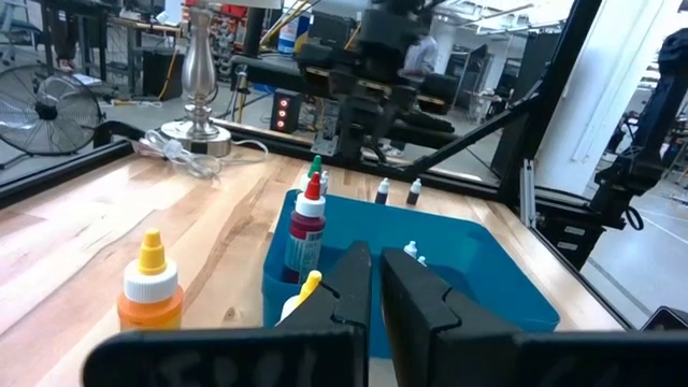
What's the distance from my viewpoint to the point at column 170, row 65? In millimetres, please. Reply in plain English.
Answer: The point at column 170, row 65 has a depth from the camera of 3794 mm.
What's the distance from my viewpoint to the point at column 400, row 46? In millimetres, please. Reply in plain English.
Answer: The point at column 400, row 46 has a depth from the camera of 360 mm.
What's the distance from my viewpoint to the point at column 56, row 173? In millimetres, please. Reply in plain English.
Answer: The point at column 56, row 173 has a depth from the camera of 467 mm.
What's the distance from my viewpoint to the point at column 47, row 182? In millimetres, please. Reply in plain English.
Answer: The point at column 47, row 182 has a depth from the camera of 452 mm.
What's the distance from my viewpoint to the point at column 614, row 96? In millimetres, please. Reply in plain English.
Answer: The point at column 614, row 96 has a depth from the camera of 2856 mm.
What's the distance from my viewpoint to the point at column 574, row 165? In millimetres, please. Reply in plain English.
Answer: The point at column 574, row 165 has a depth from the camera of 3147 mm.
